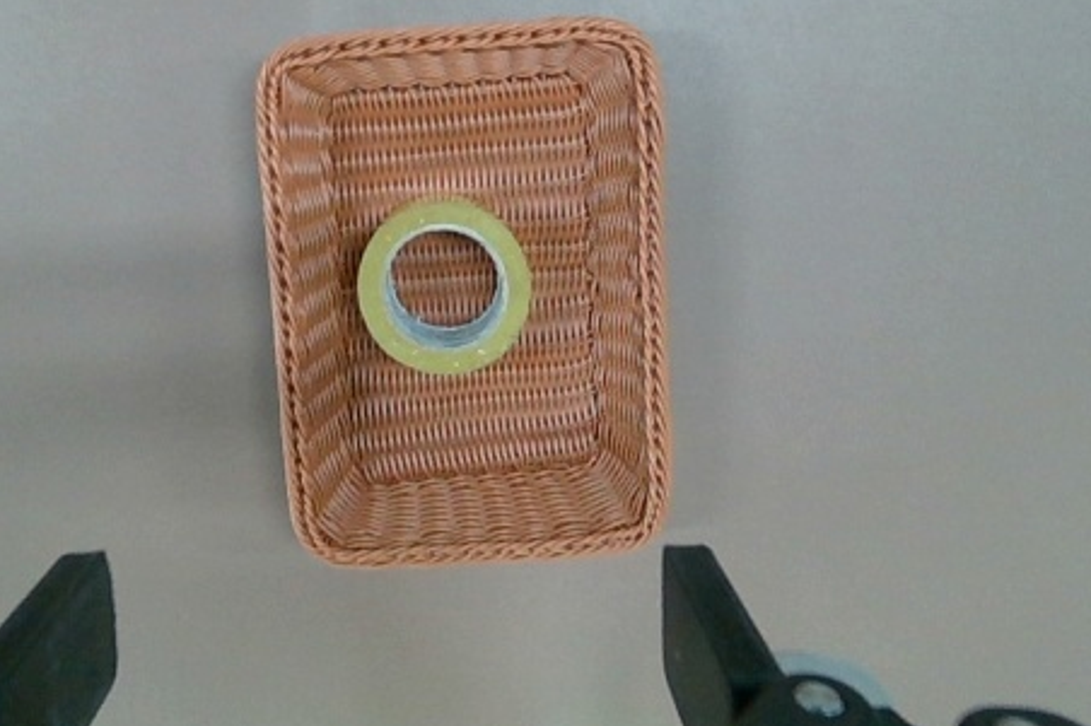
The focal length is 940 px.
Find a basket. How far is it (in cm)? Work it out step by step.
Pixel: (532, 457)
Edge pixels: (453, 28), (485, 558)
Apparent size = sqrt((485 - 453)**2 + (558 - 28)**2) = 531 px
Real size ~ 33.5 cm
Depth = focal length * real size / apparent size = 940 * 33.5 / 531 = 59.3 cm
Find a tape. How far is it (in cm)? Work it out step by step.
Pixel: (430, 348)
Edge pixels: (444, 198), (444, 372)
Apparent size = 372 - 198 = 174 px
Real size ~ 11.1 cm
Depth = focal length * real size / apparent size = 940 * 11.1 / 174 = 60.0 cm
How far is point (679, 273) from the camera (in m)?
0.630
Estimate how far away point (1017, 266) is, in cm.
62.4
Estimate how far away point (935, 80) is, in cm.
60.8
